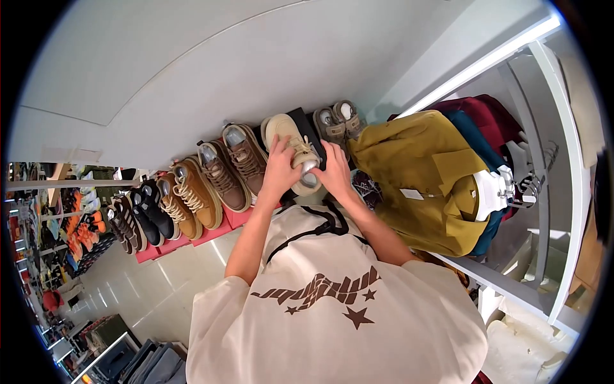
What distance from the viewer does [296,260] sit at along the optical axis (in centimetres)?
38.3

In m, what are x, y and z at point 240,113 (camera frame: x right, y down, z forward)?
(-0.235, -0.273, 0.593)

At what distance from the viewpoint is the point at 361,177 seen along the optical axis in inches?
55.30

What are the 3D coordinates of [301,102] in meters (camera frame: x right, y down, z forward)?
(-0.040, -0.375, 0.737)

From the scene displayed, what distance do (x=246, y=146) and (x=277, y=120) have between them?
0.400 feet

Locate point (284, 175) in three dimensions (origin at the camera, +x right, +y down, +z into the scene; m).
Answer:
(-0.065, -0.050, 0.476)

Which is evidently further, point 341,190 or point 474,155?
point 341,190

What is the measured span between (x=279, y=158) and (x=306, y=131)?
301mm

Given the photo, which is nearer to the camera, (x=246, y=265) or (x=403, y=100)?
(x=246, y=265)

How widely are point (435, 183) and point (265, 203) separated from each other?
452 millimetres

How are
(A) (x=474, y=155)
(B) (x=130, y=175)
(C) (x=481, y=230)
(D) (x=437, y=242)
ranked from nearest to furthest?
(A) (x=474, y=155) < (C) (x=481, y=230) < (D) (x=437, y=242) < (B) (x=130, y=175)

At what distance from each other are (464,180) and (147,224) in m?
1.093

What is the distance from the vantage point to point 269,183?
0.481 metres

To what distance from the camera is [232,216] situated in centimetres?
66.9

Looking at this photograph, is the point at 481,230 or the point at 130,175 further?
the point at 130,175

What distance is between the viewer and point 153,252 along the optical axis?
2.177ft

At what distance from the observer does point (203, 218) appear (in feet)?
2.063

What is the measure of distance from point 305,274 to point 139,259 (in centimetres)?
94.9

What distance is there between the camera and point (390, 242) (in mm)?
461

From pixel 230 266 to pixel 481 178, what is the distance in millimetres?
607

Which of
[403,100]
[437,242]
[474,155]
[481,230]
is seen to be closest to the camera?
[474,155]

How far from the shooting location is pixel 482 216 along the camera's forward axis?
332 mm

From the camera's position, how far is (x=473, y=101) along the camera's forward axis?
367 mm
